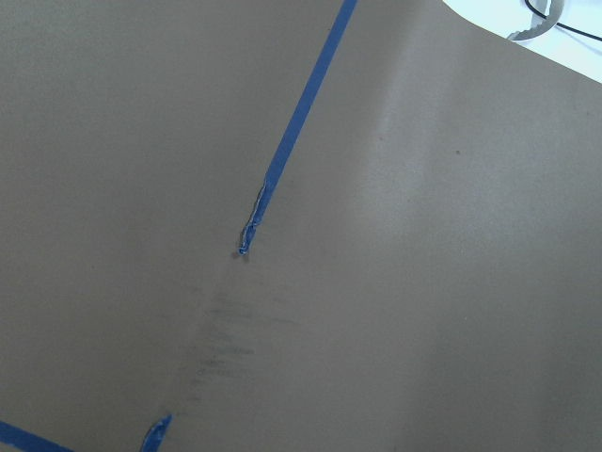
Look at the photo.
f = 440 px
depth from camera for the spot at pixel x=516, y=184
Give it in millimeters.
Roughly 336 mm

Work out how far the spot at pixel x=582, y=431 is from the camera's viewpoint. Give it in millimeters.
Roughly 299 mm

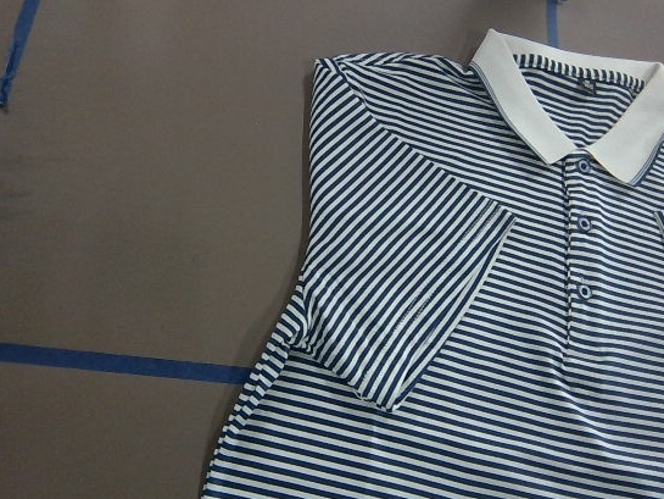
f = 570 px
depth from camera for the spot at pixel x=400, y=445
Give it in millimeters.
Roughly 335 mm

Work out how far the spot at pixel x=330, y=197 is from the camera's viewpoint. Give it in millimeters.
Roughly 377 mm

